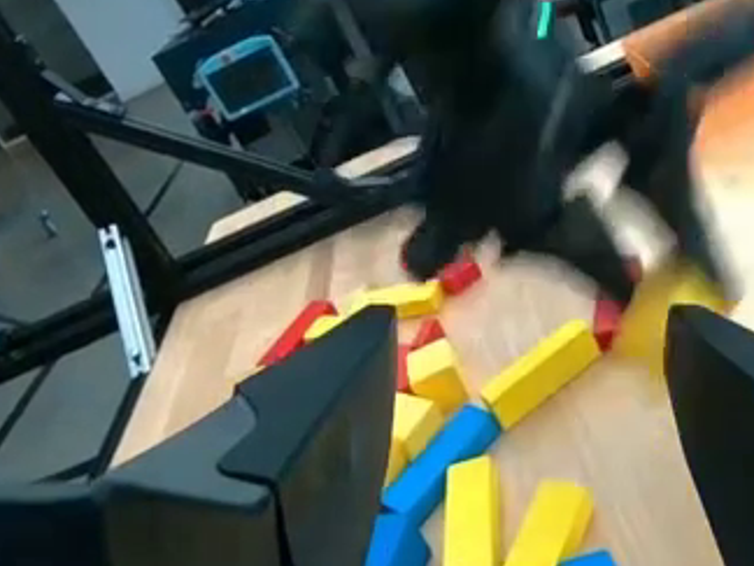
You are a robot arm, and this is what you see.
Operator: Tell me the horizontal and vertical moves to align the end effector with the yellow block located at (564,352).
1) right: 1.8 in, up: 7.3 in
2) left: 1.8 in, down: 7.3 in
3) left: 1.8 in, up: 7.3 in
4) right: 1.8 in, down: 7.3 in
Robot: 4)
Operator: In the approach direction, what's the distance between the fingertips and the yellow block located at (564,352)?
1) 21.1 in
2) 11.4 in
Robot: 2)
